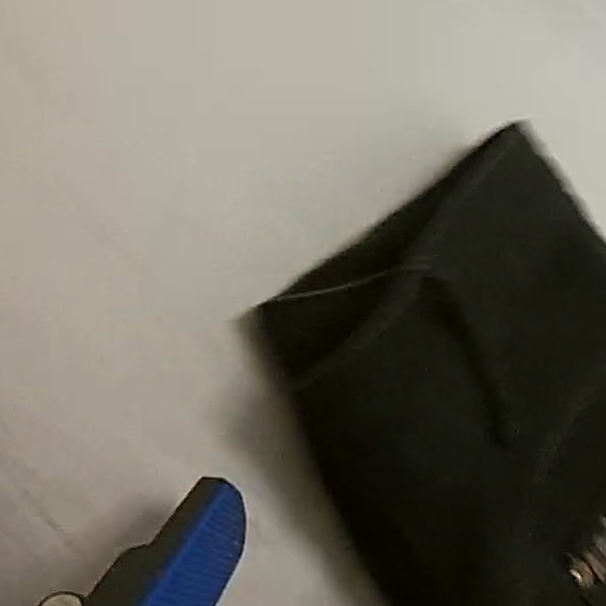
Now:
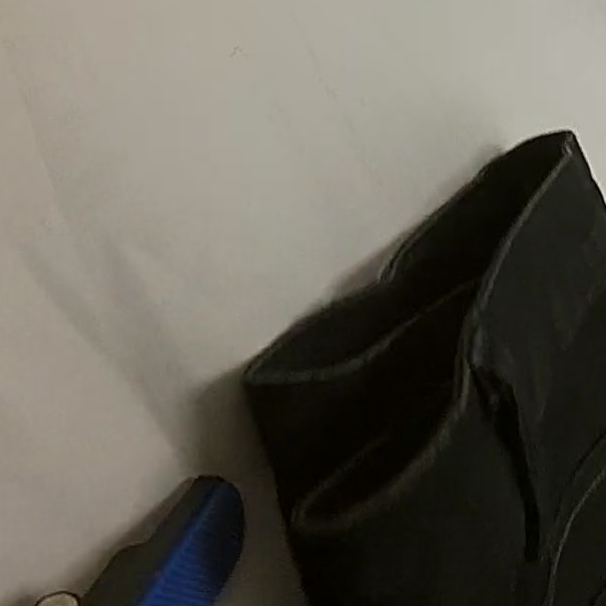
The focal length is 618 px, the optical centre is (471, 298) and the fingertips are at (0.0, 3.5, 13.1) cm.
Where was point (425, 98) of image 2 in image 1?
[393, 115]
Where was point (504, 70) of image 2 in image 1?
[472, 83]
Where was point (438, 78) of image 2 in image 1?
[405, 98]
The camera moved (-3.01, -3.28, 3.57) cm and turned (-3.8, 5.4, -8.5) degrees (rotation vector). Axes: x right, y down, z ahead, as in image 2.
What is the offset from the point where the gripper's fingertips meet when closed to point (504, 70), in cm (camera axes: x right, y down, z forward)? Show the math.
Match in image 1: (472, 83)
Lens distortion: small
Without the rotation = (472, 83) rotated by (3.8, -5.4, 8.5) degrees = (449, 34)
Parallax in x = 449 - 504 = -55 px
Pixels from centre = 449 - 471 = -22 px
Depth = (focal length · move right - pixels from centre · move ahead) / parallax = (618 · (-3.01) - (-22) · 3.57) / (-55) = (-1860.18 - (-78.54)) / (-55) = -1781.64 / (-55) = 32.4 cm
Right of the camera ≈ 1.8 cm
Down from the camera ≈ -12.6 cm
Offset = (right, down, depth) - fingertips = (1.8, -12.6, 32.4) - (0.0, 3.5, 13.1) = (1.8, -16.1, 19.3) cm
Between the fingers? no
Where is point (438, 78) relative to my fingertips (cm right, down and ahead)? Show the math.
Match in image 1: (405, 98)
Lens distortion: small
Without the rotation = (405, 98) rotated by (3.8, -5.4, 8.5) degrees = (378, 37)
Parallax in x = 378 - 438 = -60 px
Pixels from centre = 378 - 471 = -93 px
Depth = (focal length · move right - pixels from centre · move ahead) / parallax = (618 · (-3.01) - (-93) · 3.57) / (-60) = (-1860.18 - (-332.01)) / (-60) = -1528.17 / (-60) = 25.5 cm
Right of the camera ≈ -1.4 cm
Down from the camera ≈ -9.5 cm
Offset = (right, down, depth) - fingertips = (-1.4, -9.5, 25.5) - (0.0, 3.5, 13.1) = (-1.4, -13.0, 12.4) cm
Between the fingers? no
